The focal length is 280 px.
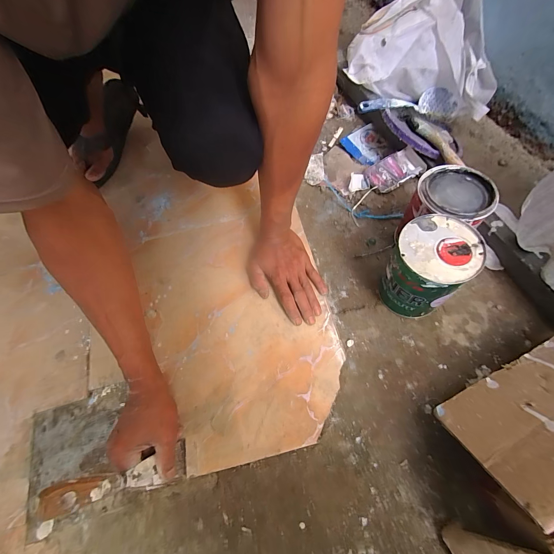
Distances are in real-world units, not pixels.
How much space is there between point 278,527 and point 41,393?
0.41m

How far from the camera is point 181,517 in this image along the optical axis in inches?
14.46

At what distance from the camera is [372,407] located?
1.339 ft

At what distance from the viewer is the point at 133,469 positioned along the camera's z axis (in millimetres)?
328

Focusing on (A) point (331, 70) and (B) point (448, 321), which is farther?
(B) point (448, 321)

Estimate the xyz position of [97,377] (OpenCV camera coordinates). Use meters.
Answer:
(-0.286, 0.159, 0.441)

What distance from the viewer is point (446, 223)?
361mm

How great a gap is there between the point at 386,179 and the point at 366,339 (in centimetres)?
32.1

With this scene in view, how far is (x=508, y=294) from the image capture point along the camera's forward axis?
1.510ft

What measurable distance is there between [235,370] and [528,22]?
0.81m

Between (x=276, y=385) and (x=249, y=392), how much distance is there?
4.2 centimetres

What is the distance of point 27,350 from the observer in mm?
467

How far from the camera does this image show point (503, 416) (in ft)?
1.06

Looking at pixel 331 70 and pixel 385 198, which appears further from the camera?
pixel 385 198

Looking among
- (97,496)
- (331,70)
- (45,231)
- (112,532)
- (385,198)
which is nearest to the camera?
(331,70)

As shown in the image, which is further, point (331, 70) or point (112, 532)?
point (112, 532)

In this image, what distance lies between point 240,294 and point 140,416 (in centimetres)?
22.3

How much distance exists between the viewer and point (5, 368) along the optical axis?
0.46 meters

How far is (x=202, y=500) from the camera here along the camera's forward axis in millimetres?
372

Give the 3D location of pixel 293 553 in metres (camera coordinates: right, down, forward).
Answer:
(0.021, 0.344, 0.345)

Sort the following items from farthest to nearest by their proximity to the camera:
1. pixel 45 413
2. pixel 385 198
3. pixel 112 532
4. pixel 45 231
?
pixel 385 198 > pixel 45 413 > pixel 112 532 > pixel 45 231

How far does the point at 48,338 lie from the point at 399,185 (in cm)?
69.3

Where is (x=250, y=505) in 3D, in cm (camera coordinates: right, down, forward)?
(-3.4, 30.1, 36.6)
